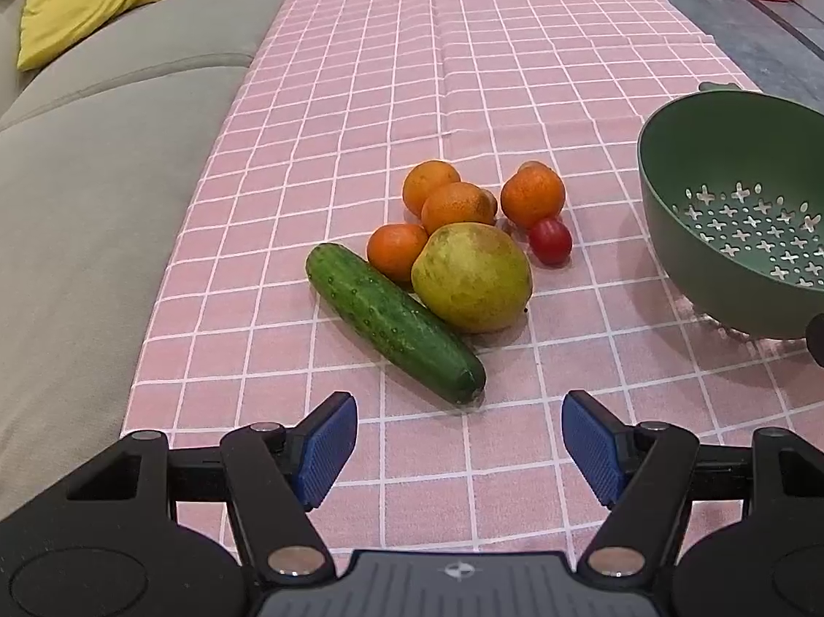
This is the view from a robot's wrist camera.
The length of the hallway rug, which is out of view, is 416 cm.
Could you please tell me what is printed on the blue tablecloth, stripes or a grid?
The tablecloth is actually pink, and it has a white grid pattern.
Tell me the distance between the empty green colander @ (777, 209) and the large yellow-green pear @ (471, 277).
Roughly 10.1 inches.
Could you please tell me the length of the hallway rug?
The hallway rug is 416 cm long.
How wide does the hand have to open to take the dark green cucumber @ (394, 320)?
Roughly 1.4 inches.
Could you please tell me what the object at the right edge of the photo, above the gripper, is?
A green colander
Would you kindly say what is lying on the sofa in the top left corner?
A yellow cushion
